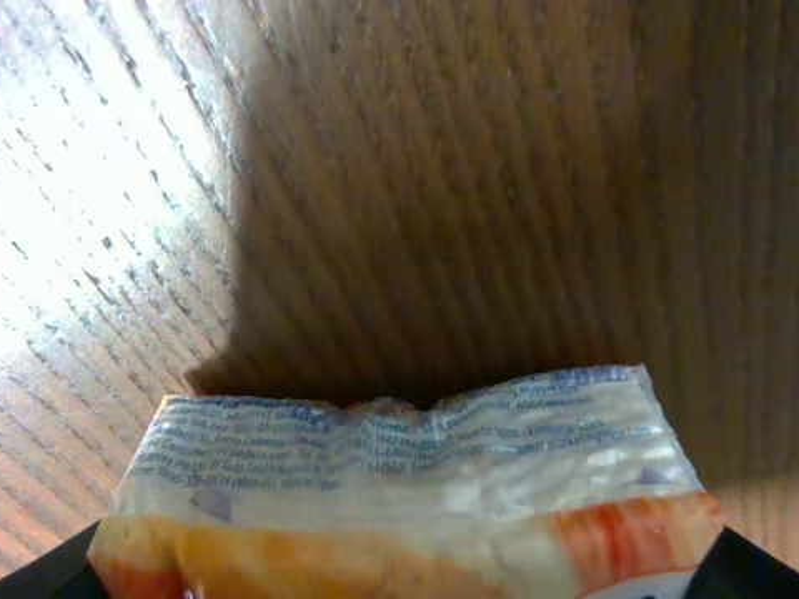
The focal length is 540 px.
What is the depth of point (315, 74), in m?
0.055
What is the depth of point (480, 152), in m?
0.060
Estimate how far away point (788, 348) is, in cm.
7.7
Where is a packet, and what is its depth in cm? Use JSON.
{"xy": [518, 493], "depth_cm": 6.5}
